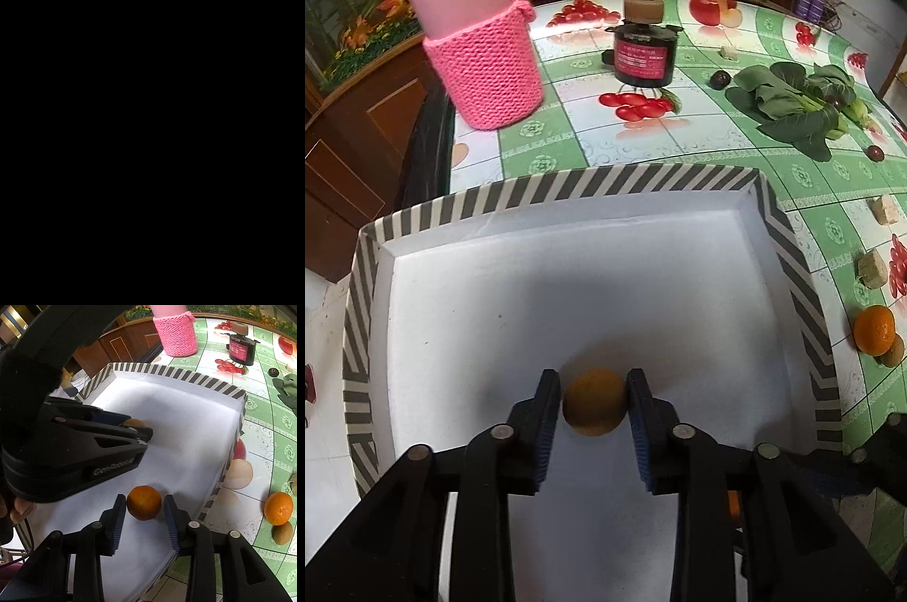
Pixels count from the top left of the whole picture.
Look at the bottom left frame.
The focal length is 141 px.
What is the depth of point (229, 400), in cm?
13.8
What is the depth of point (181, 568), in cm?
10.5
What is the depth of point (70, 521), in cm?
15.4
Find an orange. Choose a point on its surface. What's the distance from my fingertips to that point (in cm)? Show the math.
Where the fingertips would meet: at (144, 501), depth ≈ 12.9 cm
Orange: at (144, 502), depth ≈ 11.3 cm
Ahead = object depth − fingertip depth = 11.3 − 12.9 = -1.6 cm
Right of the fingertips ≈ 0.0 cm
Down from the fingertips ≈ -0.3 cm
Distance = √(ahead² + right² + down²) = √((-1.6)² + 0.0² + (-0.3)²) = 1.6 cm
